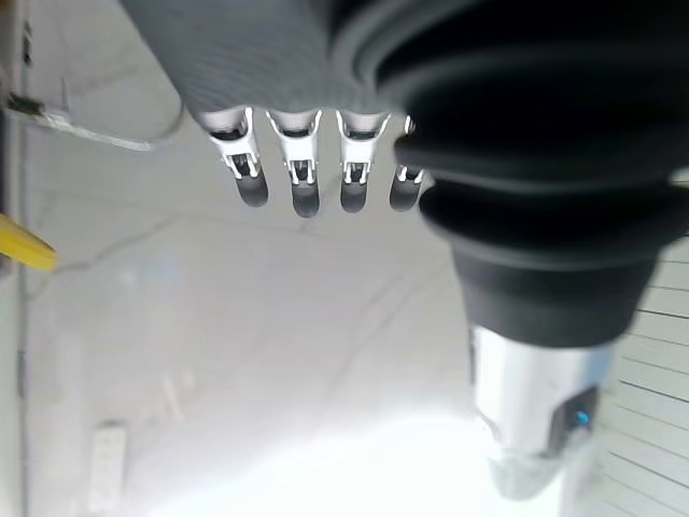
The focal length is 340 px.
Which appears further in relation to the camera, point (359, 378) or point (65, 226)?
point (359, 378)

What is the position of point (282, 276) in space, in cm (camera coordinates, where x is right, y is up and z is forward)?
(-18.9, 1.1, 96.5)

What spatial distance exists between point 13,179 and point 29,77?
0.209 m

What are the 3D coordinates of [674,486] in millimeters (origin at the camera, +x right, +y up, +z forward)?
(1153, -724, 1134)

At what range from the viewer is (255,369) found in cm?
96.7

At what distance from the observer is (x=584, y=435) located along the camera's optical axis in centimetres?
6.7

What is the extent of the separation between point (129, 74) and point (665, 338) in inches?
68.34

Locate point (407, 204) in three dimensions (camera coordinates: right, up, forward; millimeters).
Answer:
(27, 35, 153)

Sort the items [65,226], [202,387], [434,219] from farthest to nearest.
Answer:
1. [202,387]
2. [65,226]
3. [434,219]

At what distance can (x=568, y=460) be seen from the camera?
7.3cm

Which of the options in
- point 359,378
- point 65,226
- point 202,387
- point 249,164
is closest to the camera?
point 249,164

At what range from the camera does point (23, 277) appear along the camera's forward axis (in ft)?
2.206

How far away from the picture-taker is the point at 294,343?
40.08 inches

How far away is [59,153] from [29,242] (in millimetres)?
374

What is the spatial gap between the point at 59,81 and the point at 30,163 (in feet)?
0.571

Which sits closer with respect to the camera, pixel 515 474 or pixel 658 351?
pixel 515 474

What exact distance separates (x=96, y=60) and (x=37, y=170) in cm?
25.8

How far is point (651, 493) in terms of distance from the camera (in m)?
1.185

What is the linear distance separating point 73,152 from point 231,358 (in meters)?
0.589

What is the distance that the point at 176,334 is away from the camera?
0.847m

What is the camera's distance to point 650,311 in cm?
115.4

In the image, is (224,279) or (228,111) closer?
(228,111)

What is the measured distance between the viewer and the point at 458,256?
0.201 ft
